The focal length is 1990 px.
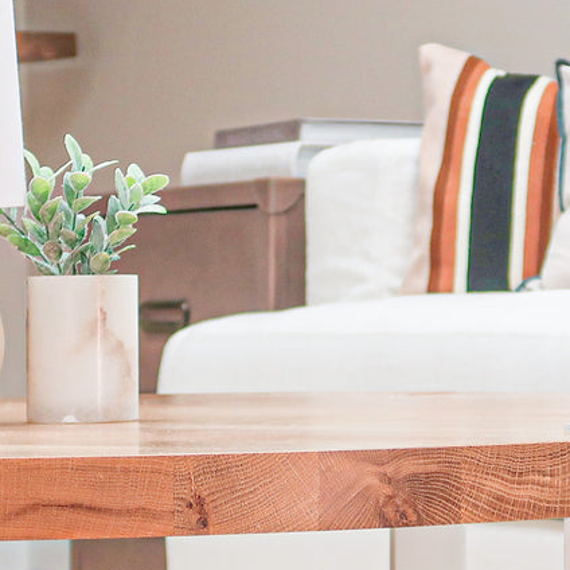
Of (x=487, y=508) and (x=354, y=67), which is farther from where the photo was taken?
(x=354, y=67)

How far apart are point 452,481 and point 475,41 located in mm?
2529

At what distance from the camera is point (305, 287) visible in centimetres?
283

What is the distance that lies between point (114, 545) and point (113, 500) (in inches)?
77.7

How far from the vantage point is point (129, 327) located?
139 cm

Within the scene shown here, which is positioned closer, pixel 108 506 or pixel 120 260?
pixel 108 506

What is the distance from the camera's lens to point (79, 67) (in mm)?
4526

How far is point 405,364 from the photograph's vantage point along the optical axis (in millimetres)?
2177

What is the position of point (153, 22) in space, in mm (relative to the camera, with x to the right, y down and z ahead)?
(-278, -558, 4254)

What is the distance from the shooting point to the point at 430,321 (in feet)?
7.20

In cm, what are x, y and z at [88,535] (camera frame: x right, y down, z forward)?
(-9, 12, 92)

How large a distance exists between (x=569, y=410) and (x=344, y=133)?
1.77 metres

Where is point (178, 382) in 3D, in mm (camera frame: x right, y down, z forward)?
(-133, 121, 2477)

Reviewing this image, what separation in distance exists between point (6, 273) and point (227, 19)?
92 centimetres

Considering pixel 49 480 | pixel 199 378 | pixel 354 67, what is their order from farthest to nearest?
1. pixel 354 67
2. pixel 199 378
3. pixel 49 480

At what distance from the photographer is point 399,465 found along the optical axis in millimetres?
933

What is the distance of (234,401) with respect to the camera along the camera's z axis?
1.57m

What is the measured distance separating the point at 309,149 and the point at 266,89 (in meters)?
0.96

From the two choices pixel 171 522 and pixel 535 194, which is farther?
pixel 535 194

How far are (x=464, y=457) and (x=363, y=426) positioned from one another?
194 mm

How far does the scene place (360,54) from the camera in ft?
12.0

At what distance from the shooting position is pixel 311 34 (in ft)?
12.4

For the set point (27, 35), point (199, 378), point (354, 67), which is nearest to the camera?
point (199, 378)
